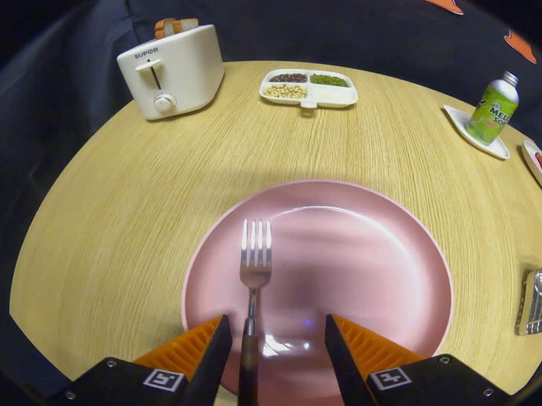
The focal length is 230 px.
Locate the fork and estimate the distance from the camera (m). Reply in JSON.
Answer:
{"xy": [252, 303], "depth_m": 0.155}

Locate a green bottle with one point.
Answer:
[493, 109]

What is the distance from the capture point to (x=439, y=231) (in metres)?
0.19

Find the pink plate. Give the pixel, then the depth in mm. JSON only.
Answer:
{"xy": [386, 260], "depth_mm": 174}

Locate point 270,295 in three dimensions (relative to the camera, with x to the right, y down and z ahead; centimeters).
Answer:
(-0.1, 8.2, 16.6)

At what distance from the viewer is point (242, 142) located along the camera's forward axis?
29.0 centimetres

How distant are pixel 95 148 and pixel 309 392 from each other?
1.673 ft

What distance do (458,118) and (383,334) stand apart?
0.47m

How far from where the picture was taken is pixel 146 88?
0.28 meters

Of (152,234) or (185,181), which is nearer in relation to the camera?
(152,234)

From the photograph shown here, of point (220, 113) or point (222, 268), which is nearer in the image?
point (222, 268)

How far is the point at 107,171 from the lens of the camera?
0.29 m

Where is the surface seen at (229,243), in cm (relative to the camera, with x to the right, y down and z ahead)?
(-3.4, 3.7, 18.1)

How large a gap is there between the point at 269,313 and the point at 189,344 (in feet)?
0.25

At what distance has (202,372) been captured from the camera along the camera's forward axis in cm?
7.1

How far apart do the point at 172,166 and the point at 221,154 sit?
6.5cm

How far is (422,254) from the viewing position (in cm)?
16.3

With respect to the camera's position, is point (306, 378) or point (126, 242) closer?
point (306, 378)

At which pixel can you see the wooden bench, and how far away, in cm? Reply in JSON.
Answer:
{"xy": [131, 205], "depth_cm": 24.1}

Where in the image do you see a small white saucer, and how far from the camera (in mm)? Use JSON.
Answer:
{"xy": [459, 119], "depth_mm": 320}

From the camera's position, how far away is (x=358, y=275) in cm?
17.0

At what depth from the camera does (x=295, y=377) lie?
12.1 centimetres

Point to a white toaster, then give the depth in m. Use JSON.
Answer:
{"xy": [170, 70], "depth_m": 0.260}
